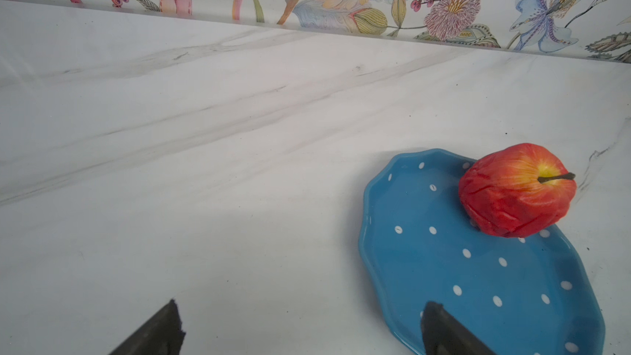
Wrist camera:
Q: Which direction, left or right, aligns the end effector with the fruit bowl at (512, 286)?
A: right
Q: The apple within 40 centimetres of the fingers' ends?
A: yes
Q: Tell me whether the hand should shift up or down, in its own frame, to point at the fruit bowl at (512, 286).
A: down
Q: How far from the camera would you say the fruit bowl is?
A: 20.4 centimetres
